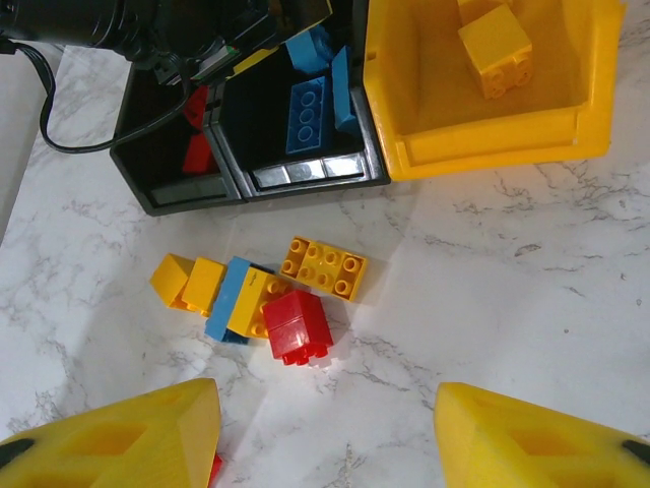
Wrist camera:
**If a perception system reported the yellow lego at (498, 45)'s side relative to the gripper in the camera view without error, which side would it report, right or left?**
right

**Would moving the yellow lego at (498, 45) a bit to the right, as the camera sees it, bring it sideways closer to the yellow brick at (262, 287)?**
no

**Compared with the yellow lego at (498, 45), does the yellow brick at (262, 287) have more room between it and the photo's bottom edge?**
no

